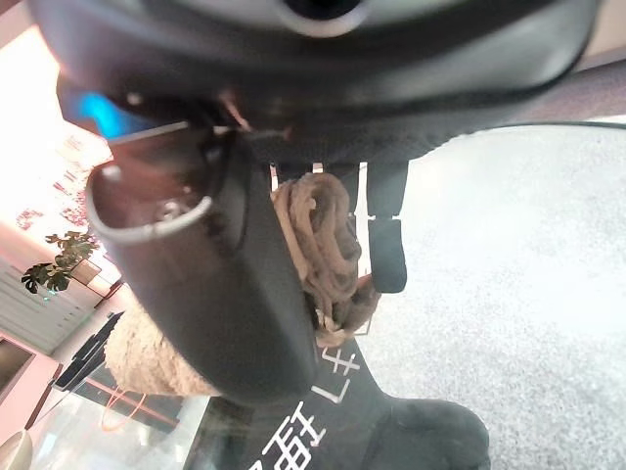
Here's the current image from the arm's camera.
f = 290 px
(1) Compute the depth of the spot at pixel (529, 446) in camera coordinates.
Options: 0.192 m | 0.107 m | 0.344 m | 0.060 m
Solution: 0.344 m
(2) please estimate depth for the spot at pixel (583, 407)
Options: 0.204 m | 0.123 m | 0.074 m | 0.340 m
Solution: 0.340 m
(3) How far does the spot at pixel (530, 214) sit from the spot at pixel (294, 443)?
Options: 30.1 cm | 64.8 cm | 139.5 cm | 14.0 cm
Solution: 64.8 cm
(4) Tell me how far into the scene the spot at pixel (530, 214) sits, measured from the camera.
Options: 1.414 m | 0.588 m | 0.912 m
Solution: 0.588 m
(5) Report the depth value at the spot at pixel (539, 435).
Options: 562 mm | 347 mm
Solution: 347 mm
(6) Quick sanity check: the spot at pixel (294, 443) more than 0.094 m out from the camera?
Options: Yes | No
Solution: Yes
